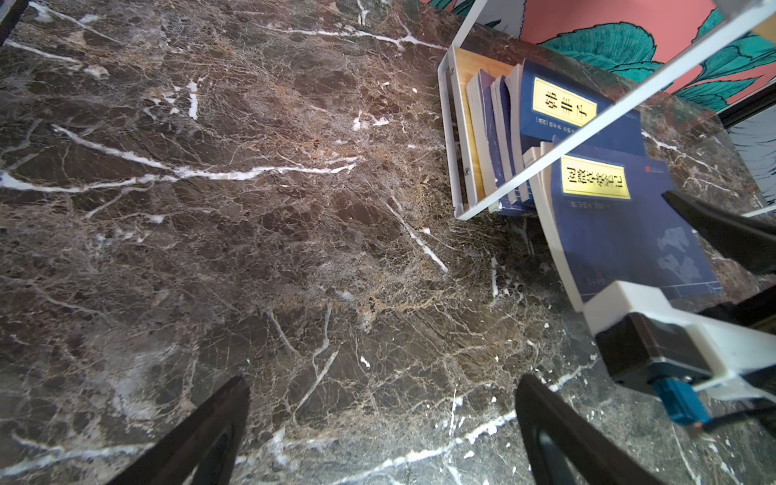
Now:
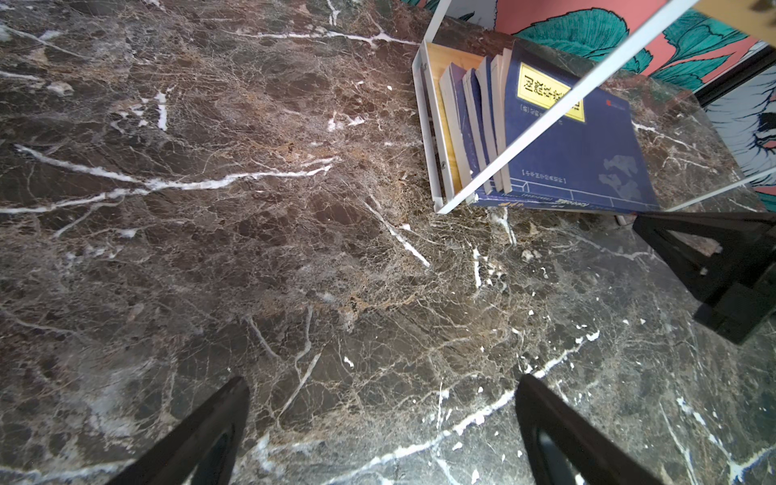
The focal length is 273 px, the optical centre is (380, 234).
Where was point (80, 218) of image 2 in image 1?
[111, 201]
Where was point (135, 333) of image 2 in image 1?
[159, 318]
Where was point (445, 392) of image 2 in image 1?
[459, 399]
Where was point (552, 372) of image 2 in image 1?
[566, 387]
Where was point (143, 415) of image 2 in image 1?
[164, 400]
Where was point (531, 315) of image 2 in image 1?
[546, 328]
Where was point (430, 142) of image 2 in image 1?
[452, 147]
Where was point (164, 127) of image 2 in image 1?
[194, 116]
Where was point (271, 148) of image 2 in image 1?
[297, 143]
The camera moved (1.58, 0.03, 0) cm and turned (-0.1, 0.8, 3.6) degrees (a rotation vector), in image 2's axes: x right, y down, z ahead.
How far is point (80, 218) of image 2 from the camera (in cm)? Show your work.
In image 1: (111, 201)
Lens distortion: small
Corrected for the turn = (111, 201) rotated by (0.1, -0.8, -3.6) degrees = (102, 217)
Shift in x = 102 − 80 = 22 px
Pixels from centre = 102 − 380 = -278 px
Depth = (focal length × move right − pixels from centre × move ahead) / shift = (273 × 1.58 − (-278) × 0) / 22 = (431.34 − 0) / 22 = 431.34 / 22 = 19.6 cm
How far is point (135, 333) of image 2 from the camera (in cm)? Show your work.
In image 1: (159, 318)
Lens distortion: small
Corrected for the turn = (159, 318) rotated by (0.1, -0.8, -3.6) degrees = (159, 332)
Shift in x = 159 − 135 = 24 px
Pixels from centre = 159 − 380 = -221 px
Depth = (focal length × move right − pixels from centre × move ahead) / shift = (273 × 1.58 − (-221) × 0) / 24 = (431.34 − 0) / 24 = 431.34 / 24 = 18.0 cm
